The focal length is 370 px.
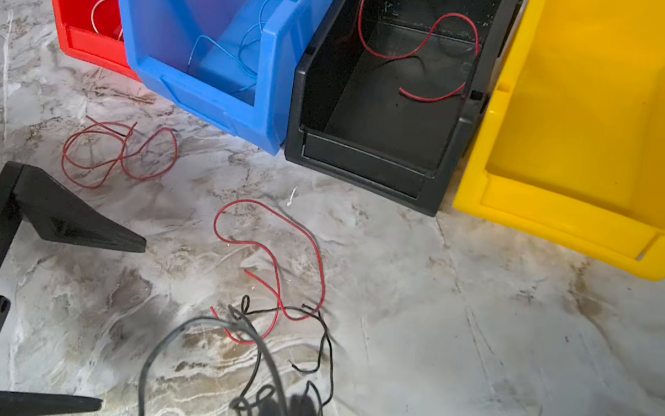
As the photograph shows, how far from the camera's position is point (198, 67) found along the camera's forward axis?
0.364 meters

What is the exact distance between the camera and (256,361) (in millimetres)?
265

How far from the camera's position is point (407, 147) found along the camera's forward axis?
1.032ft

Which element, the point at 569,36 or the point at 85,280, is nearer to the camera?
the point at 85,280

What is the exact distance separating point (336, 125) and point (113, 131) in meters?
0.223

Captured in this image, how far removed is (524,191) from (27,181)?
0.982 ft

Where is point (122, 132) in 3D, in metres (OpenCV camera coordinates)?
(-0.211, -0.071, 0.349)

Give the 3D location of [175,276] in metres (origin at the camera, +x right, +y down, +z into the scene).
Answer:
(-0.129, 0.052, 0.291)

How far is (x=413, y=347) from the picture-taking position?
26.2 cm

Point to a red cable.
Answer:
[253, 201]

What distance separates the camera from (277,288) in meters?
0.283

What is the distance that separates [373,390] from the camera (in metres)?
0.254

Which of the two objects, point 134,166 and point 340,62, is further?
point 134,166

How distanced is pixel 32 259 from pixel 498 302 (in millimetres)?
386

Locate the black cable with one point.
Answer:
(143, 386)

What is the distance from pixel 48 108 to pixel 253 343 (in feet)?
1.095

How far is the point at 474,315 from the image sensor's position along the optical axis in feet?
0.877

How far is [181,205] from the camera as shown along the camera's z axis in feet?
1.032

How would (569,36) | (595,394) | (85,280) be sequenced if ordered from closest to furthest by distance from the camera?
(595,394) < (85,280) < (569,36)
